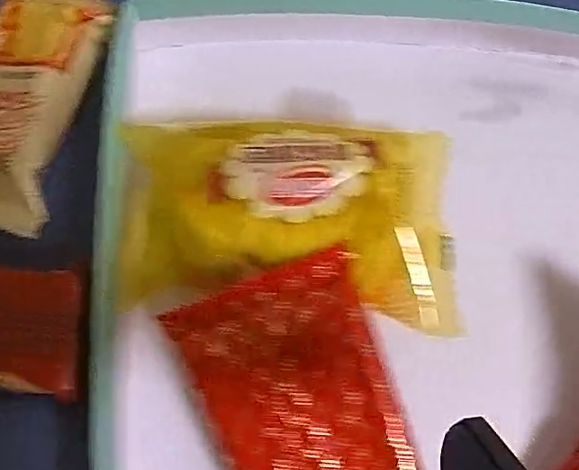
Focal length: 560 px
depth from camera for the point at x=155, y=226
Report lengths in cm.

I'd estimate 16.1 cm.

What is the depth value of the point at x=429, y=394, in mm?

Maybe 182 mm.

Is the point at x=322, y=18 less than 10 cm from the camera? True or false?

False.

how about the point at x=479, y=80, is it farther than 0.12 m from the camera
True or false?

True.

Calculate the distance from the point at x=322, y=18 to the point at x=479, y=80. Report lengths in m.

Looks like 0.071 m.

